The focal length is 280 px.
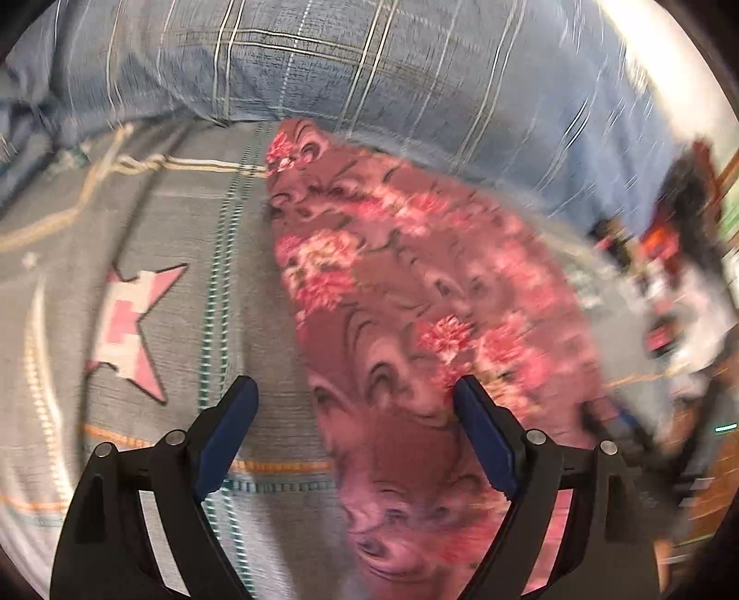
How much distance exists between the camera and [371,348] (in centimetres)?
10.0

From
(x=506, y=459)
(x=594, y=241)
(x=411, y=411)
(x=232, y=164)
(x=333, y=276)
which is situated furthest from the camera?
(x=594, y=241)

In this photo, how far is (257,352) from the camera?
0.114 meters

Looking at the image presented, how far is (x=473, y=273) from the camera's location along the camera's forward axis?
13.5cm

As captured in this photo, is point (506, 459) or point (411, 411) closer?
point (506, 459)

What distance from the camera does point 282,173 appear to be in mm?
147

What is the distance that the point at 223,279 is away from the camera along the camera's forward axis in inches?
4.82

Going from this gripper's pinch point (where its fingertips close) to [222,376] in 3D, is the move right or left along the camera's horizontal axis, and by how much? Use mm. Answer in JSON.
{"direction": "left", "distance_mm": 56}

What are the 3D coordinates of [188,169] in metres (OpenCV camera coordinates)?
(-0.116, -0.092, 0.154)

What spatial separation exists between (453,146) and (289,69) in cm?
20.5

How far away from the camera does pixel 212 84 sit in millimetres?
189

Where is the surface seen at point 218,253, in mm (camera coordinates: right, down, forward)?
(-69, -25, 128)

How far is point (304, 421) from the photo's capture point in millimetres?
107

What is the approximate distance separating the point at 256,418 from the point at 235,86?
0.938 feet

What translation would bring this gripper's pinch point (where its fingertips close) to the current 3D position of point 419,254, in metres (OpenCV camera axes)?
(0.029, -0.058, 0.000)

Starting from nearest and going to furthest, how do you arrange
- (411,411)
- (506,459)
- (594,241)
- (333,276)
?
(506,459) < (411,411) < (333,276) < (594,241)

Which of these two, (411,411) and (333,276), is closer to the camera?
(411,411)

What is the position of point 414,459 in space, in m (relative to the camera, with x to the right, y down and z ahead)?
(0.019, 0.053, 0.084)

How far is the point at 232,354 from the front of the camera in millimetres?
110

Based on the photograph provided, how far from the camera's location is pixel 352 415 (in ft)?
0.295

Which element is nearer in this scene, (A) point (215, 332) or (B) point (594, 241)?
(A) point (215, 332)

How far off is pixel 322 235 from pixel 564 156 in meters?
0.419

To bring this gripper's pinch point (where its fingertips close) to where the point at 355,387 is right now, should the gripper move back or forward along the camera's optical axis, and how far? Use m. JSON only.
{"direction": "back", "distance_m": 0.036}

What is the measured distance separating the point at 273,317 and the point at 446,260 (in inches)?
3.40

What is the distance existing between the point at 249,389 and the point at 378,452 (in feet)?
0.165

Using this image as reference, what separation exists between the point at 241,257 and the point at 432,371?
102mm

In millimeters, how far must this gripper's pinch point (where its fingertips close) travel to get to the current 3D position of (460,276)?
69
